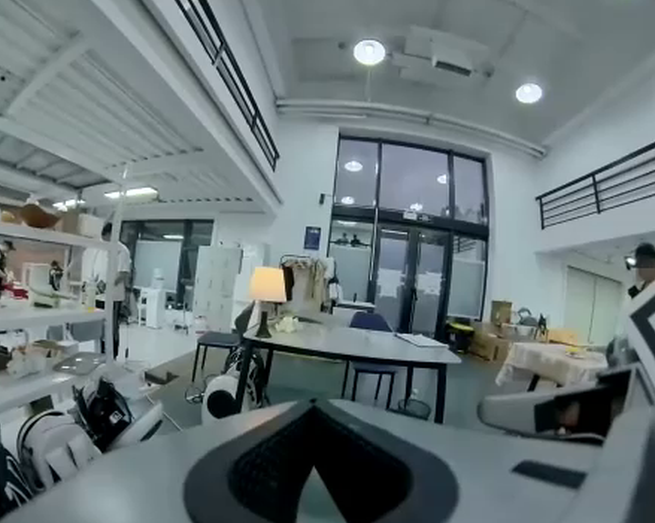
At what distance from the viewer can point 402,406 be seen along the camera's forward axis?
136.9 centimetres

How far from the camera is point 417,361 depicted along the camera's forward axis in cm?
99.1

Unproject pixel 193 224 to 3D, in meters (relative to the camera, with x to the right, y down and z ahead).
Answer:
(-3.126, -0.950, 4.808)

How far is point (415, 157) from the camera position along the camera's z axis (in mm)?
5040

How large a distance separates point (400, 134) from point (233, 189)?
375.8 centimetres

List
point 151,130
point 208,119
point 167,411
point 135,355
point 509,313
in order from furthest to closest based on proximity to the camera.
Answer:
point 509,313 → point 135,355 → point 151,130 → point 208,119 → point 167,411

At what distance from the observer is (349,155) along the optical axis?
499.8 centimetres

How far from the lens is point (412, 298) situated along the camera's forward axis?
4548 millimetres

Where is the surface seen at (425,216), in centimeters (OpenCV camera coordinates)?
(210.6, -98.5, 472.1)

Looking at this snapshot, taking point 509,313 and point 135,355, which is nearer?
point 135,355

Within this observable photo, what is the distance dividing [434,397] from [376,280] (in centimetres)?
277.2

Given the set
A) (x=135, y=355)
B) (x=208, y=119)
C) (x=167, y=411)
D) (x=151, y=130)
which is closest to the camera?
(x=167, y=411)

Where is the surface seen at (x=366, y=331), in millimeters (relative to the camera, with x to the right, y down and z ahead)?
(291, 512, 1603)

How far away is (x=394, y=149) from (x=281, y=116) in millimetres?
2700

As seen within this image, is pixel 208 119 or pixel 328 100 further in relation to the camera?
pixel 328 100

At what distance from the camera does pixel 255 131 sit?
11.213 ft

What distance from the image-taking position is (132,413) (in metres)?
1.02

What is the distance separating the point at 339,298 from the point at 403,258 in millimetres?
1677

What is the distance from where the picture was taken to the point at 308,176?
4643mm

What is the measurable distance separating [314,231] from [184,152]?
2630 millimetres

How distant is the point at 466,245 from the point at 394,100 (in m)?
3.44

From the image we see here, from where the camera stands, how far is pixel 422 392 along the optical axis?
2.11 meters

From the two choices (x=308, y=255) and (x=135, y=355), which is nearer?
(x=135, y=355)
